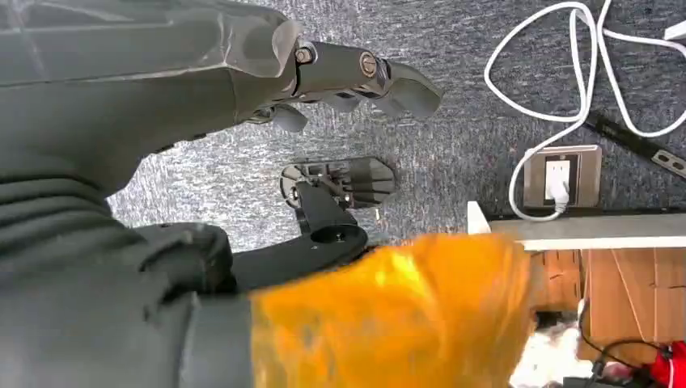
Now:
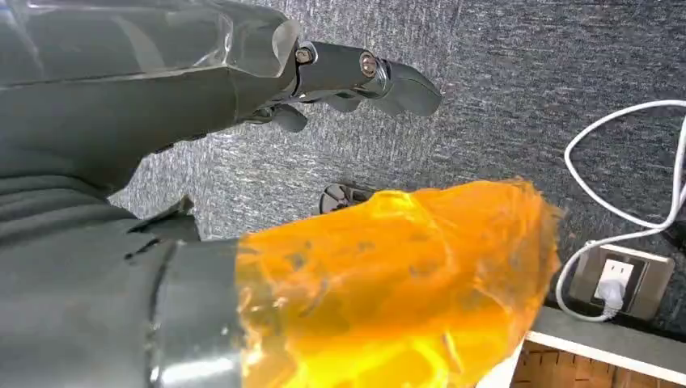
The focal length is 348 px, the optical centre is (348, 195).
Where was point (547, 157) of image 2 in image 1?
[470, 85]
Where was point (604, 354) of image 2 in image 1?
[561, 241]
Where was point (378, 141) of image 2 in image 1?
[318, 114]
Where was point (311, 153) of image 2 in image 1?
[259, 144]
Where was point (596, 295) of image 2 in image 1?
[546, 197]
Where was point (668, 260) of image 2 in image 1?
[596, 147]
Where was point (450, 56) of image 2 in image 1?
[360, 16]
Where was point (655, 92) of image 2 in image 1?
[543, 1]
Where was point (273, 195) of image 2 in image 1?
[235, 194]
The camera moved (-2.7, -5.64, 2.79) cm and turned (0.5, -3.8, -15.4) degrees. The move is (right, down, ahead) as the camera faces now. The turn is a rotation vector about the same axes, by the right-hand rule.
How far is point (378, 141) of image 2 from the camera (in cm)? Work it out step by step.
Same point in image 1: (318, 114)
Lens distortion: small
Corrected for the turn = (318, 114) rotated by (-0.5, 3.8, 15.4) degrees = (363, 115)
Disparity in y = 115 - 141 = -26 px
Pixels from centre = 115 - 195 = -80 px
Depth = (focal length · move down - pixels from centre · move ahead) / disparity = (348 · (-5.64) - (-80) · 2.79) / (-26) = (-1962.72 - (-223.2)) / (-26) = -1739.52 / (-26) = 66.9 cm
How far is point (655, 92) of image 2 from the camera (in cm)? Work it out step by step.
Same point in image 1: (543, 1)
Lens distortion: small
Corrected for the turn = (543, 1) rotated by (-0.5, 3.8, 15.4) degrees = (620, 60)
Disparity in x = 620 - 655 = -35 px
Pixels from centre = 620 - 348 = 272 px
Depth = (focal length · move right - pixels from centre · move ahead) / disparity = (348 · (-2.7) - 272 · 2.79) / (-35) = (-939.6 - 758.88) / (-35) = -1698.48 / (-35) = 48.5 cm
